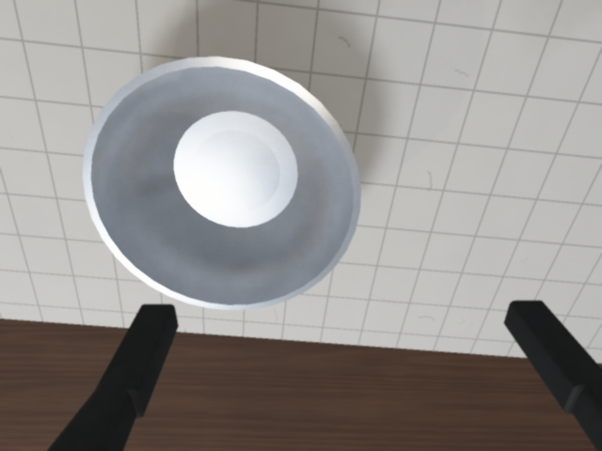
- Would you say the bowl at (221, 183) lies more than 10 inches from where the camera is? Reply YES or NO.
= NO
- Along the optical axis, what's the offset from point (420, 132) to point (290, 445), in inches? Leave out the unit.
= 4.6
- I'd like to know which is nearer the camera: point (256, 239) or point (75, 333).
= point (256, 239)
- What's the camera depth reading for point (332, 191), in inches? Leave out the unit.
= 6.9
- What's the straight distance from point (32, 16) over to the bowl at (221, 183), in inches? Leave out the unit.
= 4.0
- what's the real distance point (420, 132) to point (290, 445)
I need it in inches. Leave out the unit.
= 9.8
